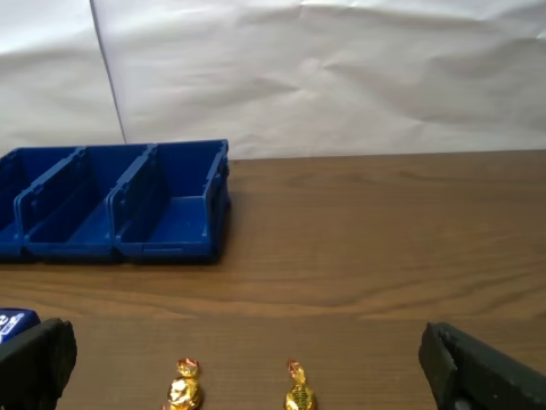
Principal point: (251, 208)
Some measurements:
**I'm trying to figure out where the gold-wrapped candy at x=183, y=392 is compared to the tips of the gripper fingers. Can you give me x, y, z in cm? The axes follow the camera: x right, y up, z backward.**
[-4.6, -9.2, -14.8]

**Give the blue pack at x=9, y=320's location relative to the fingertip point as (x, y, z) in cm; axes follow the camera with x right, y up, z backward.**
[-19.7, -6.0, -20.1]

